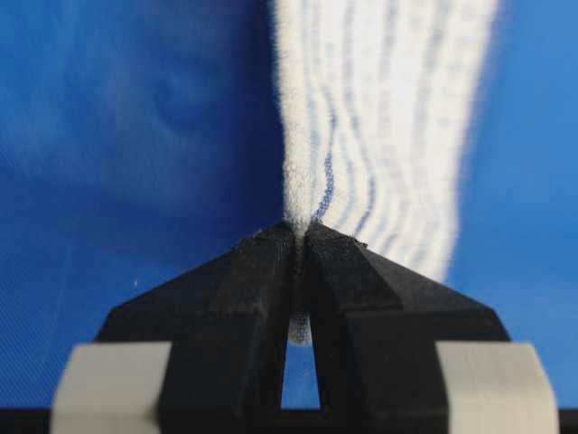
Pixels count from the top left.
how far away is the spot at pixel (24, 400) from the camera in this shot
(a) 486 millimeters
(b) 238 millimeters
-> (b)
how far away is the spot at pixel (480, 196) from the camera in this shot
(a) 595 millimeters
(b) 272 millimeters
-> (b)
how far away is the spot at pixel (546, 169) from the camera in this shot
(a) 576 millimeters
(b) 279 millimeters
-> (b)
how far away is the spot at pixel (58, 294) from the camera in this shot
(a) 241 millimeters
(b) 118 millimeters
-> (a)
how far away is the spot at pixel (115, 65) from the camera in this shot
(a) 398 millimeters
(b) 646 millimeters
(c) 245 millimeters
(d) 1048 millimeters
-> (c)
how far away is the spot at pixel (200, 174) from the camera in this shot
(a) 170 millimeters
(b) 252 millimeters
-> (b)
